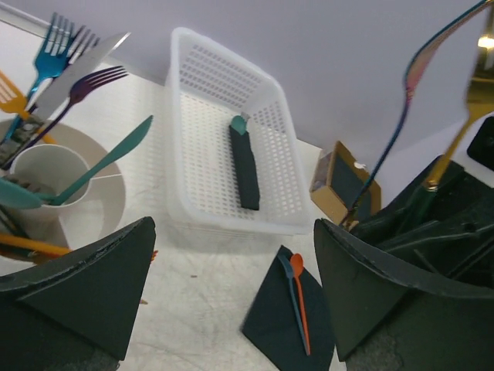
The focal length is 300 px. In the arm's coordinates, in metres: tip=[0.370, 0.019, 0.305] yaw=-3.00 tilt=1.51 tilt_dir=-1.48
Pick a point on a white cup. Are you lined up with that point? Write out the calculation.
White cup: pixel (52, 165)
Where the gripper would land if lowered vertically: (76, 318)
Error right in the image ≈ -0.084 m
Error up in the image ≈ 0.115 m
Image right, in the arm's axes = (cos(yaw), sin(yaw)) = (cos(-3.00), sin(-3.00)) = (-0.990, -0.141)
Image up, in the arm's axes = (-sin(yaw), cos(yaw)) = (0.141, -0.990)
Move = error right · image right + error up · image up = -0.084 · (-0.990, -0.141) + 0.115 · (0.141, -0.990) = (0.099, -0.102) m
Goal = tip + move = (0.370, 0.019) + (0.099, -0.102) = (0.469, -0.083) m
Length of the move = √(0.099² + (-0.102)²) = 0.142 m
Lined up (within 0.02 m)? 0.142 ≥ 0.02, so no
